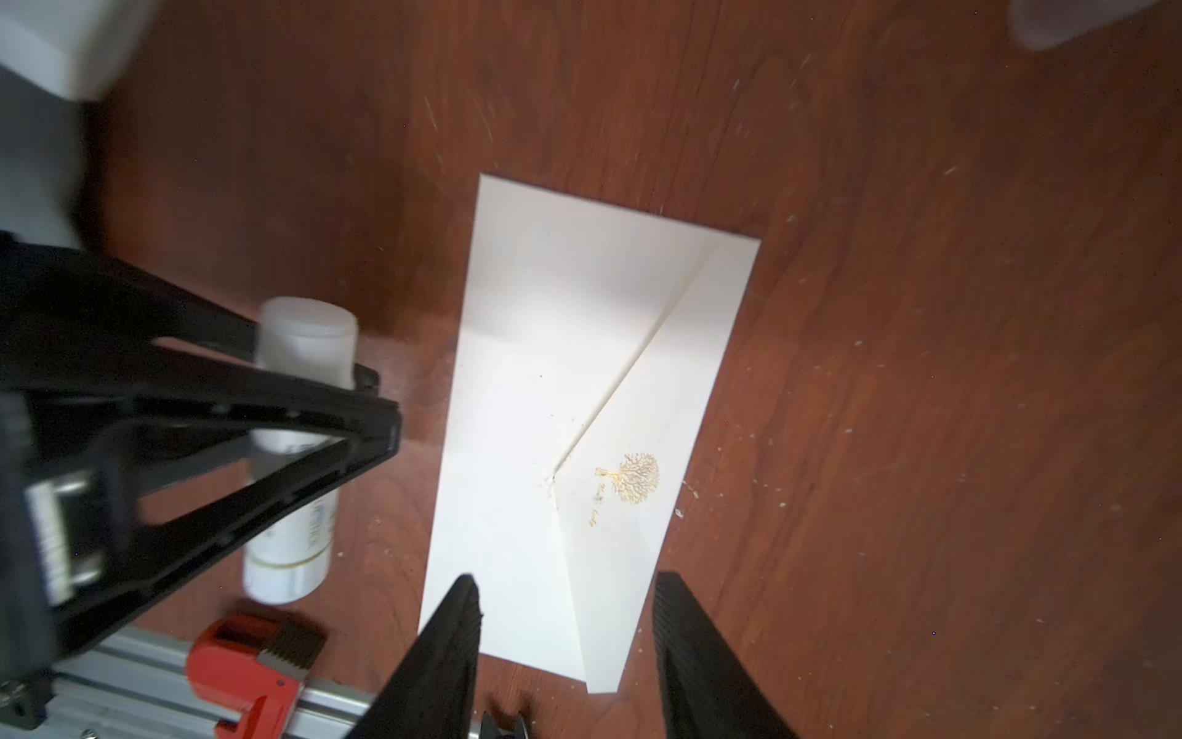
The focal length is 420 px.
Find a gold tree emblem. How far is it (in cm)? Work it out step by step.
Location: (636, 479)
Edges: (612, 488), (658, 467)
Size in the image = sqrt((658 - 612)**2 + (488 - 467)**2) = 51 px
Physical size ~ 2.3 cm
Depth = focal length * physical size / size in the image = 420 * 2.3 / 51 = 18.9 cm
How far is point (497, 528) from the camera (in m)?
0.202
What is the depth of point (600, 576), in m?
0.204
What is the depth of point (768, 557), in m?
0.197
